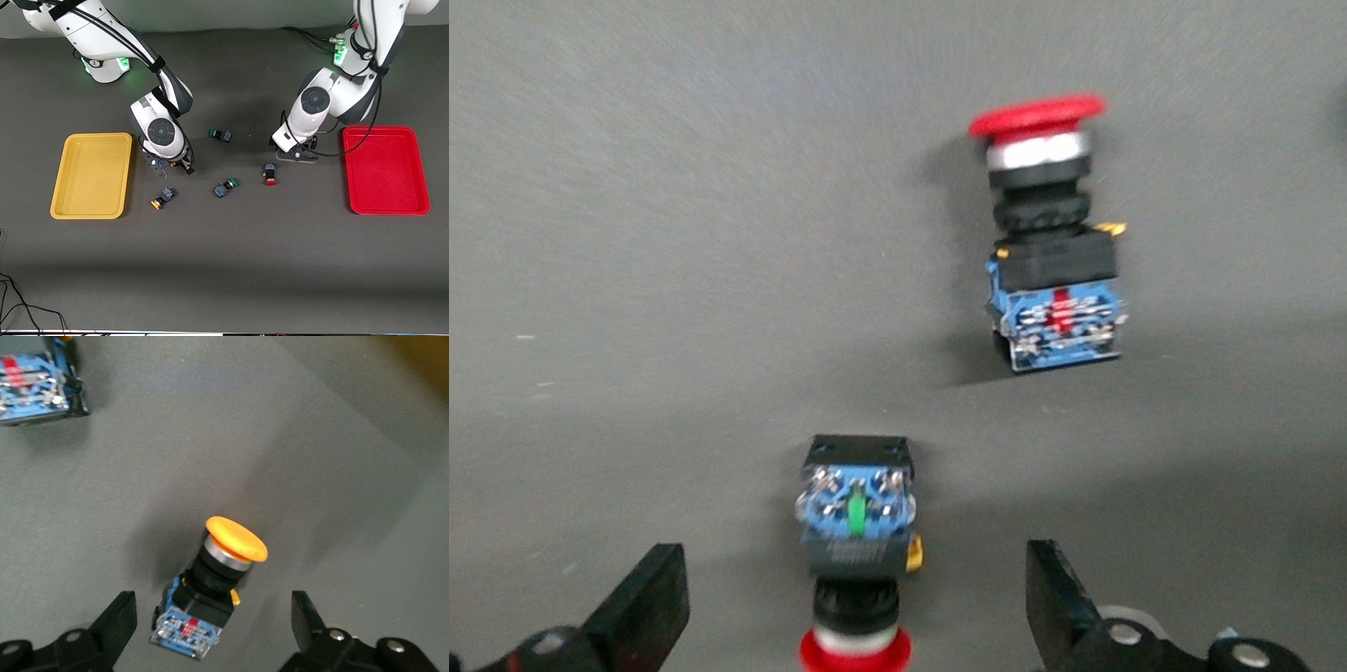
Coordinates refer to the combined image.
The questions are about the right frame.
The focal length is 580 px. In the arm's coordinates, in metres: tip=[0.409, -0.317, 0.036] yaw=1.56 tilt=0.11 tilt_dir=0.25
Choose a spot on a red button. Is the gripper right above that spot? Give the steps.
Red button: at (856, 557)
Where the gripper would land: (860, 548)
Gap right in the image ≈ -0.001 m
Gap up in the image ≈ -0.003 m
Image right, in the arm's axes = (cos(yaw), sin(yaw)) = (cos(1.56), sin(1.56)) = (0.011, 1.000)
Image up, in the arm's axes = (-sin(yaw), cos(yaw)) = (-1.000, 0.011)
Move = gap right × image right + gap up × image up = -0.001 × (0.011, 1.000) + (-0.003) × (-1.000, 0.011) = (0.003, -0.001) m
Goal = tip + move = (0.409, -0.317) + (0.003, -0.001) = (0.412, -0.318) m
Length of the move = √(0.003² + (-0.001)²) = 0.003 m
Lined up (within 0.02 m)? 0.003 < 0.02, so yes
